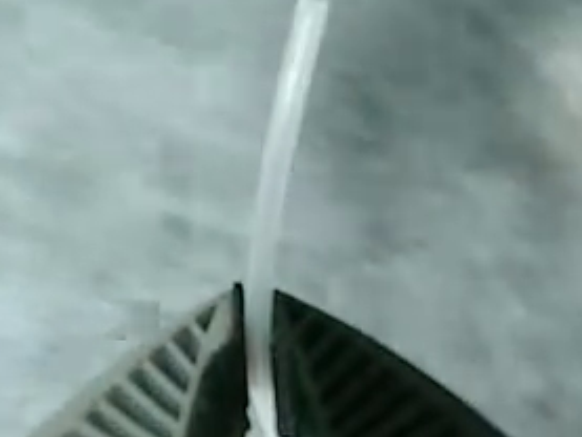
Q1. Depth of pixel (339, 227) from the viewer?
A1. 14.8 cm

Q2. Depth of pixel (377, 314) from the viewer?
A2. 15.5 cm

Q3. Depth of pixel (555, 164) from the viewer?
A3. 13.8 cm

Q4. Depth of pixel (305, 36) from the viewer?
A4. 13.0 cm

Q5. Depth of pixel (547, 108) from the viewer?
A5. 13.4 cm

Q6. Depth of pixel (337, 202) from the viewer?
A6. 14.6 cm

